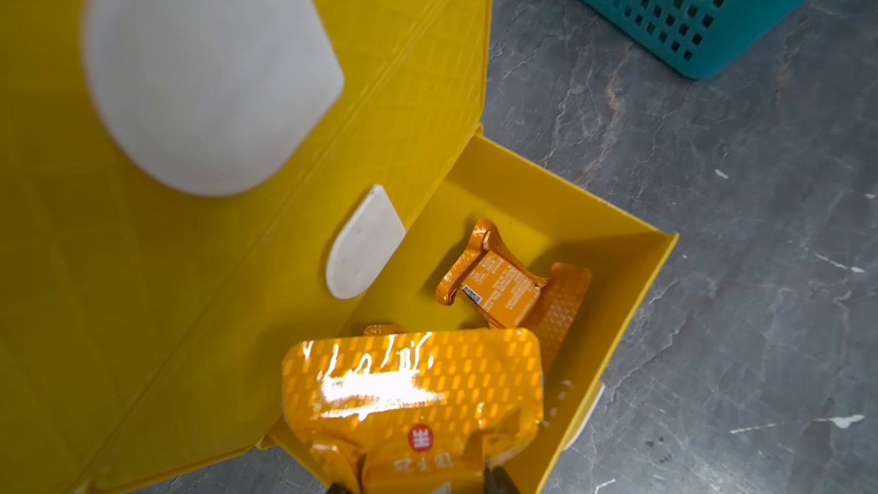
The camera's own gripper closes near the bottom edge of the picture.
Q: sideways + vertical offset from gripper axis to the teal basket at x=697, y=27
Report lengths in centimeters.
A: 17.4 cm to the right and 13.2 cm up, roughly.
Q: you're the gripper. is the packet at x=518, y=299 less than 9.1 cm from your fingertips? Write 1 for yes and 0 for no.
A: 0
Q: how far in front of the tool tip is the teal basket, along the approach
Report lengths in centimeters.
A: 19.3 cm along the approach axis.
